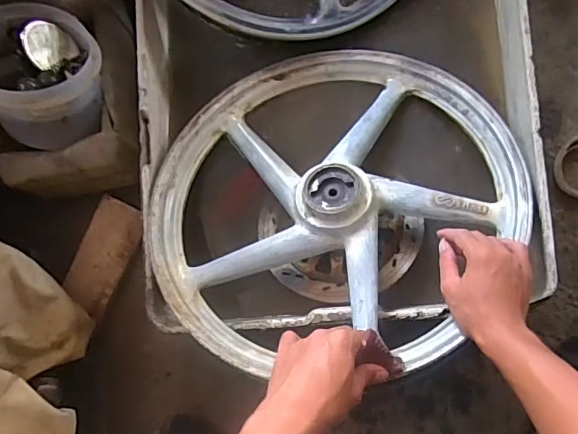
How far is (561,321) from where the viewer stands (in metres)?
0.605

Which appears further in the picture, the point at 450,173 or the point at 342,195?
the point at 450,173

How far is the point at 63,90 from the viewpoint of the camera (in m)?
0.635

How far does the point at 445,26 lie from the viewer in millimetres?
698

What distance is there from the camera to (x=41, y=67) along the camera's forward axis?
2.177ft

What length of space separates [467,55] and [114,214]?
544 millimetres

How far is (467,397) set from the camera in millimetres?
611

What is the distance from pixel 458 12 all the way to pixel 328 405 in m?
0.579

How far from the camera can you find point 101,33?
2.390ft

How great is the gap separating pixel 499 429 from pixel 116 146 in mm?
632

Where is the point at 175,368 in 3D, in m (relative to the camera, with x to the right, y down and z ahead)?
(-0.160, 0.221, 0.705)

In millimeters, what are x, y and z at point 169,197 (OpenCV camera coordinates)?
(-144, -20, 640)

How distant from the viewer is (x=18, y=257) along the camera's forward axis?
2.091ft

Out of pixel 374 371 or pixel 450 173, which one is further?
pixel 450 173

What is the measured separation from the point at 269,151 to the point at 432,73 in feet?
0.765

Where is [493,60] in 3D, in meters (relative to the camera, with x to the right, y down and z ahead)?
(0.279, -0.208, 0.663)

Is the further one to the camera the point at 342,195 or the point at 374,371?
the point at 342,195

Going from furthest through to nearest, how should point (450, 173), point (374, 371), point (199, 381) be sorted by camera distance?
point (199, 381) > point (450, 173) > point (374, 371)

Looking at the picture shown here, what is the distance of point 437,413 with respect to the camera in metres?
0.615

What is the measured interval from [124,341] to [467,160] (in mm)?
530

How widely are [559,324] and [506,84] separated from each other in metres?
0.323

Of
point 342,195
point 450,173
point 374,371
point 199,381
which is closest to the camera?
point 374,371

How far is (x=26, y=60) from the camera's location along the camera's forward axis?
0.664 meters
